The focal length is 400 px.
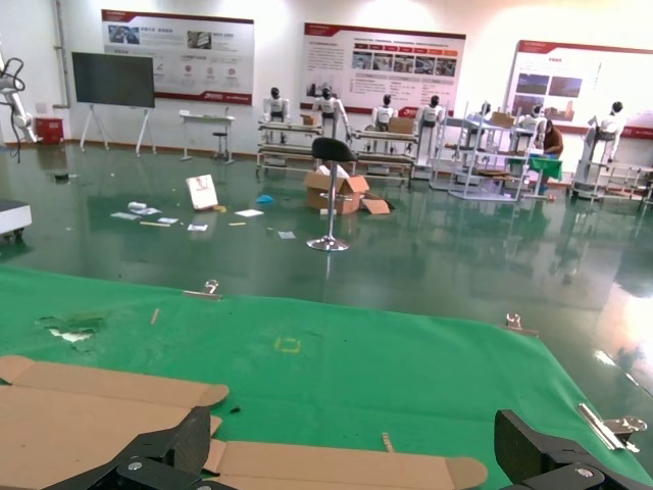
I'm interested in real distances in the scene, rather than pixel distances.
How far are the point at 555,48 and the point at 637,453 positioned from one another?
605.2cm

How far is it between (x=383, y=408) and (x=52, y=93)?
7.37 metres

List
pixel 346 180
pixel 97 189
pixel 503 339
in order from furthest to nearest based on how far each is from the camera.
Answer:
1. pixel 97 189
2. pixel 346 180
3. pixel 503 339

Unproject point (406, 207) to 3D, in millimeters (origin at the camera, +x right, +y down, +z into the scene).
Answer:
(966, -496, 4967)

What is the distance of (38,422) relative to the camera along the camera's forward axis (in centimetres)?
41.6

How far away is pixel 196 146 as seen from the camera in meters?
6.34

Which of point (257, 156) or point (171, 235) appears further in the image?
point (257, 156)

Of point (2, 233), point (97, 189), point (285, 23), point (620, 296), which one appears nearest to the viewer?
point (2, 233)

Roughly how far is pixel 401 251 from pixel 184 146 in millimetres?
4308

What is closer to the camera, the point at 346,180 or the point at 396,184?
the point at 346,180

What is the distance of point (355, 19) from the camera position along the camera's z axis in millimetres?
5531

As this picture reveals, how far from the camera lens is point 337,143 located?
9.516 feet

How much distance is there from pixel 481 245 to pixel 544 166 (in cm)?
225.8

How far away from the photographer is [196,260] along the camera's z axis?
304.2cm

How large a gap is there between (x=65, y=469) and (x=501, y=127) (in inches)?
223.37

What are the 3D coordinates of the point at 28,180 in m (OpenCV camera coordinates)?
(-3.548, -0.797, 4.664)

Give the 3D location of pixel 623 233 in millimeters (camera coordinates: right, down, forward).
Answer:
(3552, -174, 4756)

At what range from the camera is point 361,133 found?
19.142 ft

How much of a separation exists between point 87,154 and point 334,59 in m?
4.13

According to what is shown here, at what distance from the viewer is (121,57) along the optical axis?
5.96m

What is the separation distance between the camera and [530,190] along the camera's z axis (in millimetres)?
5951

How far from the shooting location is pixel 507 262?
360.0cm

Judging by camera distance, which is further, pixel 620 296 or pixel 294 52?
pixel 294 52
